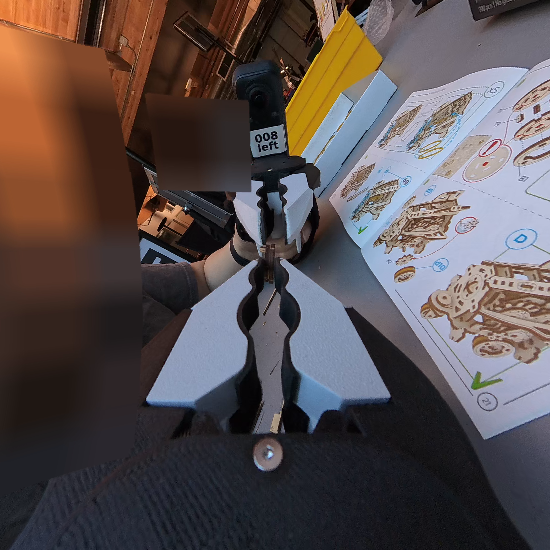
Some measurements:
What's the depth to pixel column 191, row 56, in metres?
It's 4.565 m away.
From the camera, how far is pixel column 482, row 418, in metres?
It's 0.090 m away.
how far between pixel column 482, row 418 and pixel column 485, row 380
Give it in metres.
The distance is about 0.014 m.
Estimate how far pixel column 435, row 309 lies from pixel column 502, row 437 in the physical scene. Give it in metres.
Roughly 0.057 m.
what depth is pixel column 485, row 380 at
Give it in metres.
I'd say 0.095 m.
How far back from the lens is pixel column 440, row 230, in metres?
Depth: 0.146 m.
